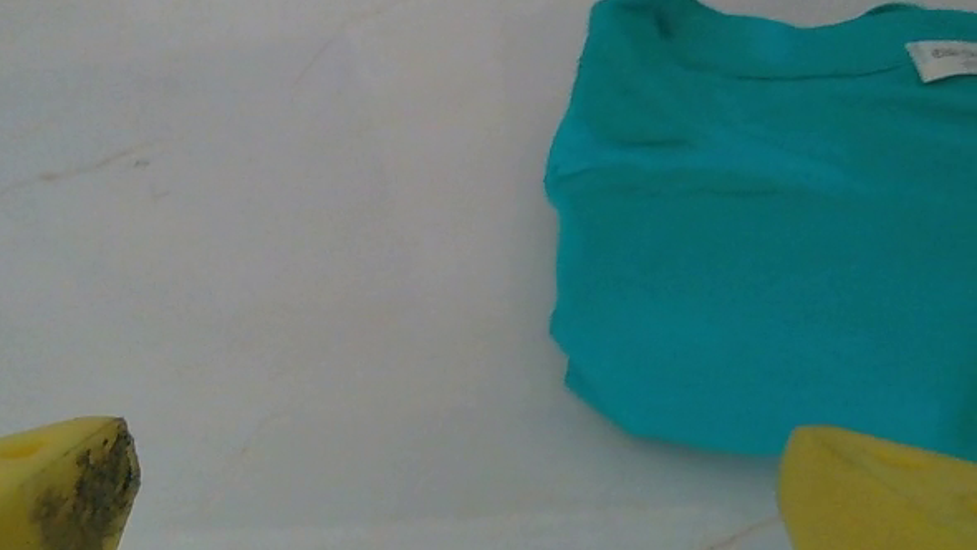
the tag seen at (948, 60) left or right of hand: Right.
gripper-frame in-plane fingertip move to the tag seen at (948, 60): 14 centimeters right / 3 centimeters up.
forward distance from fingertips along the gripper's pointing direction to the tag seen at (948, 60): 12 centimeters.
